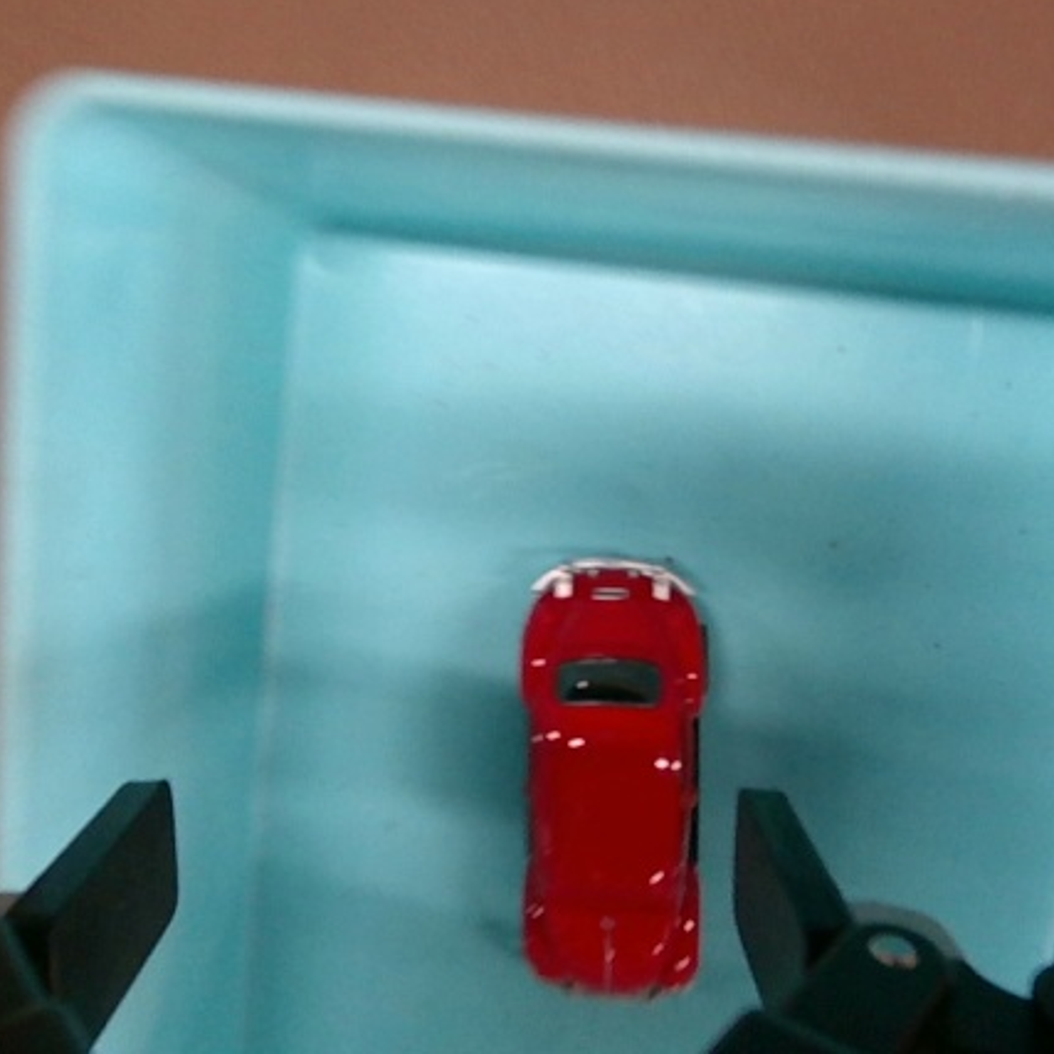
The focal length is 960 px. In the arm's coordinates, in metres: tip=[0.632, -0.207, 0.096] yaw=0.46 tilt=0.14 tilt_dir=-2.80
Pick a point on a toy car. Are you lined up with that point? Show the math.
Toy car: at (615, 640)
Where the gripper would land: (514, 691)
Error right in the picture ≈ 0.024 m
Error up in the picture ≈ 0.012 m
Picture right, in the arm's axes = (cos(yaw), sin(yaw)) = (cos(0.46), sin(0.46)) = (0.896, 0.444)
Picture up, in the arm's axes = (-sin(yaw), cos(yaw)) = (-0.444, 0.896)
Move = error right * picture right + error up * picture up = 0.024 * (0.896, 0.444) + 0.012 * (-0.444, 0.896) = (0.016, 0.021) m
New position = tip + move = (0.632, -0.207) + (0.016, 0.021) = (0.648, -0.186) m
Distance to move = sqrt(0.016^2 + 0.021^2) = 0.026 m
Lined up (within 0.02 m)? 0.026 >= 0.02, so no
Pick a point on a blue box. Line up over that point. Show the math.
Blue box: at (956, 425)
Where the gripper would land: (514, 691)
Error right in the picture ≈ 0.107 m
Error up in the picture ≈ 0.061 m
Picture right, in the arm's axes = (cos(yaw), sin(yaw)) = (cos(0.46), sin(0.46)) = (0.896, 0.444)
Picture up, in the arm's axes = (-sin(yaw), cos(yaw)) = (-0.444, 0.896)
Move = error right * picture right + error up * picture up = 0.107 * (0.896, 0.444) + 0.061 * (-0.444, 0.896) = (0.069, 0.102) m
New position = tip + move = (0.632, -0.207) + (0.069, 0.102) = (0.701, -0.105) m
Distance to move = sqrt(0.069^2 + 0.102^2) = 0.123 m
Lined up before the move (within 0.02 m)? 0.123 >= 0.02, so no
